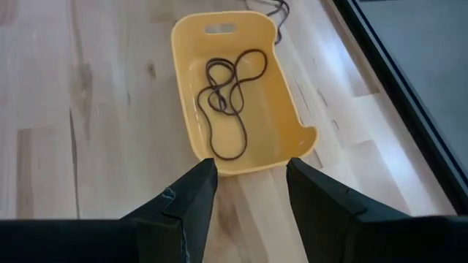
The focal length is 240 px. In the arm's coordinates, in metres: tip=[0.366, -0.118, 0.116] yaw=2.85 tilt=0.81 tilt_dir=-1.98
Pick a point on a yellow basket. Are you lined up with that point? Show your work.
Yellow basket: pixel (281, 139)
Going straight down, the gripper lands at: (227, 206)
Error right in the image ≈ 0.053 m
Error up in the image ≈ 0.063 m
Image right, in the arm's axes = (cos(yaw), sin(yaw)) = (cos(2.85), sin(2.85)) = (-0.958, 0.287)
Image up, in the arm's axes = (-sin(yaw), cos(yaw)) = (-0.287, -0.958)
Move = error right * image right + error up * image up = 0.053 * (-0.958, 0.287) + 0.063 * (-0.287, -0.958) = (-0.069, -0.045) m
New position = tip + move = (0.366, -0.118) + (-0.069, -0.045) = (0.297, -0.163) m
Distance to move = sqrt((-0.069)^2 + (-0.045)^2) = 0.082 m
Lined up (within 0.02 m)? 0.082 >= 0.02, so no
